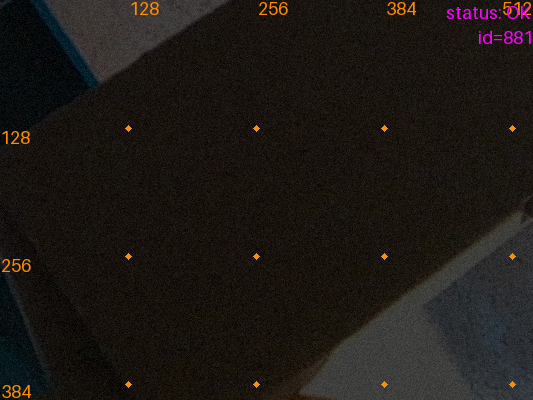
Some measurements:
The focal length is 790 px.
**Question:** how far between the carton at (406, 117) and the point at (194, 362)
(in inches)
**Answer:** 1.5

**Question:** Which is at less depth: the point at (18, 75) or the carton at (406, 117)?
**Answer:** carton at (406, 117)

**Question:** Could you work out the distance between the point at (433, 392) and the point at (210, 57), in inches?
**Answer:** 14.1

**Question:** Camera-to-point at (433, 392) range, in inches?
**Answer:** 16.6

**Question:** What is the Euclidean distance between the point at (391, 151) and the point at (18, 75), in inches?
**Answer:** 23.2

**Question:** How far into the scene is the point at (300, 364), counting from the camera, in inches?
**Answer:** 3.3

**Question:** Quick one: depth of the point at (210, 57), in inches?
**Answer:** 3.7

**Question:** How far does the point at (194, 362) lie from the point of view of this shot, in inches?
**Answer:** 3.2

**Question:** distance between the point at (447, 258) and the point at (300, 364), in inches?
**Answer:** 0.8

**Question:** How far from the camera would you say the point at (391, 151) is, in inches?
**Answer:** 3.6

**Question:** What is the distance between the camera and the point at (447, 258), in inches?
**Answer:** 3.5

